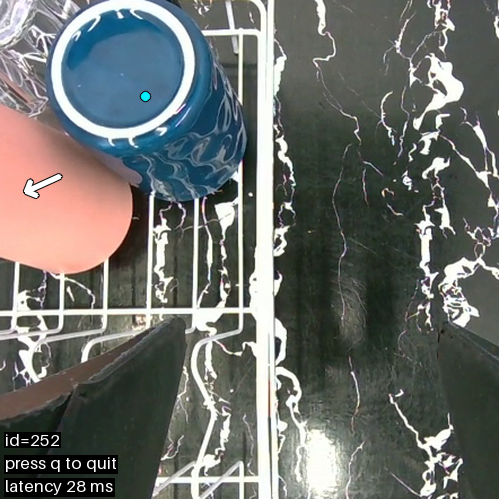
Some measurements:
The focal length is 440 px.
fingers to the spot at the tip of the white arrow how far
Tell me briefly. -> I estimate 6 in.
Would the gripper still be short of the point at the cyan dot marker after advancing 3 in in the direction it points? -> yes
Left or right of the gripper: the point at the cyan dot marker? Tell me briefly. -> I'd say left.
